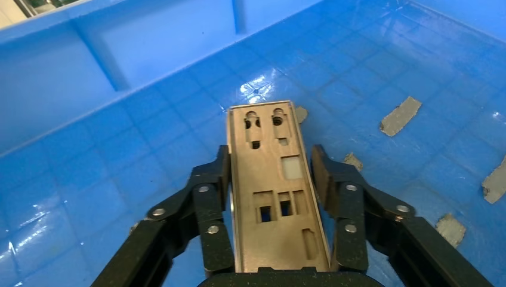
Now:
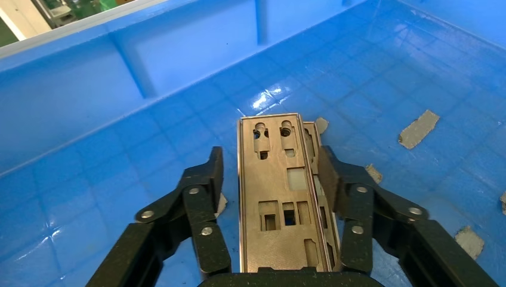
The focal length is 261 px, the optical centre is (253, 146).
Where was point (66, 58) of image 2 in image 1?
[23, 47]
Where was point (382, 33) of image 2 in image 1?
[365, 20]
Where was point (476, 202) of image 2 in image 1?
[458, 189]
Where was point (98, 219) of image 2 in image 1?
[64, 218]
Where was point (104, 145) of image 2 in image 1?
[74, 141]
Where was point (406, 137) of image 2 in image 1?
[388, 125]
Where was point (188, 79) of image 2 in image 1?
[163, 70]
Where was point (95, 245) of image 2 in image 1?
[60, 246]
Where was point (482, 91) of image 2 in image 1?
[464, 77]
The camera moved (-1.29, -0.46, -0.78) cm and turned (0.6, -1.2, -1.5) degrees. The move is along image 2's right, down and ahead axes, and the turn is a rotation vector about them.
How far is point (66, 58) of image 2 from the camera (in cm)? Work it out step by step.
Match in image 1: (23, 47)
Lens distortion: small
With the camera's turn undone = (23, 47) rotated by (-0.6, 1.2, 1.5) degrees = (36, 46)
Disparity in x = 36 − 66 = -30 px
Pixels from centre = 36 − 253 = -217 px
Depth = (focal length × move right − pixels from centre × move ahead) / disparity = (261 × (-1.29) − (-217) × (-0.78)) / (-30) = (-336.69 − 169.26) / (-30) = -505.95 / (-30) = 16.9 cm
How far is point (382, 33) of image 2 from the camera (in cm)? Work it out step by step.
Match in image 1: (365, 20)
Lens distortion: small
With the camera's turn undone = (365, 20) rotated by (-0.6, 1.2, 1.5) degrees = (374, 25)
Disparity in x = 374 − 382 = -8 px, too small to triangulate
Estimated depth ≈ 28.2 cm
